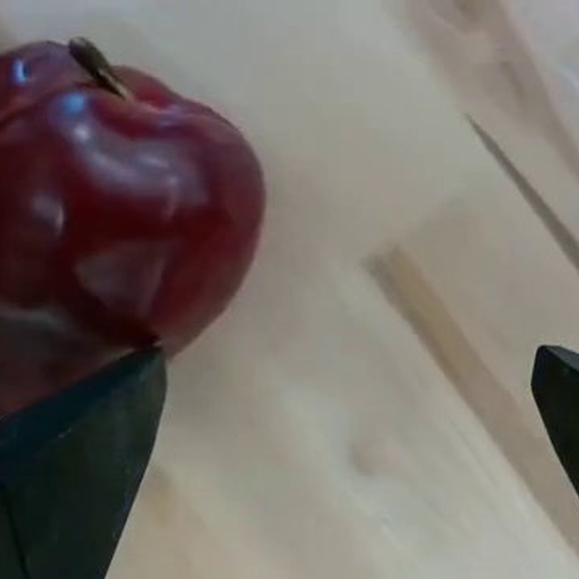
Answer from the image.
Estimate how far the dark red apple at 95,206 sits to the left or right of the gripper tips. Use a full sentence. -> Centering the tool tip on the dark red apple at 95,206 calls for a sideways translation of 5 cm to the left.
